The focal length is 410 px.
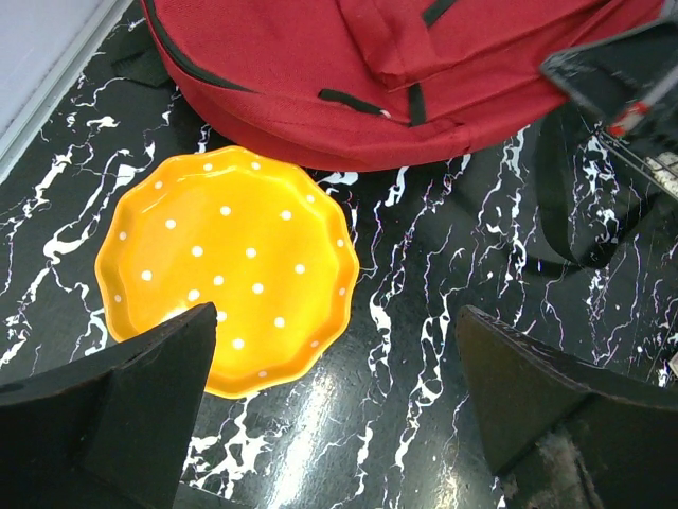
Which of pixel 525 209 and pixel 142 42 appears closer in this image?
pixel 142 42

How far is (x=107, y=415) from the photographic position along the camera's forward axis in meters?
0.079

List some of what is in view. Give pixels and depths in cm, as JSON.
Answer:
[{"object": "orange dotted plate", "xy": [228, 265], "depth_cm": 33.2}]

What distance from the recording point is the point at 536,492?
0.290 feet

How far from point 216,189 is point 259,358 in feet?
0.466

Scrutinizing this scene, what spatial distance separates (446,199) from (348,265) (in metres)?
0.131

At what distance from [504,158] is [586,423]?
0.408 meters

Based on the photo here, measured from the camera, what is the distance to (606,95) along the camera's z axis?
0.806 feet

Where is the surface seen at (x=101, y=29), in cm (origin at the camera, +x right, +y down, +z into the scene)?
(-20.7, -19.8, 35.3)

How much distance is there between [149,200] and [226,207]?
0.058 m

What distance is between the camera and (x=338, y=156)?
0.977 ft

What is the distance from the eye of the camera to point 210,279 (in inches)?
12.84

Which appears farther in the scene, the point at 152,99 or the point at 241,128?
the point at 152,99

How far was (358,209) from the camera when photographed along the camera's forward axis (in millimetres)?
380

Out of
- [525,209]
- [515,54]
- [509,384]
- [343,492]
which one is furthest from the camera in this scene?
[525,209]

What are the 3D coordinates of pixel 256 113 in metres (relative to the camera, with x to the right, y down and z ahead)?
(-0.055, -0.095, 0.271)

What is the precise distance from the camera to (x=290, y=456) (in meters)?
0.325

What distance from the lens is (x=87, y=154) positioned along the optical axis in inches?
13.01
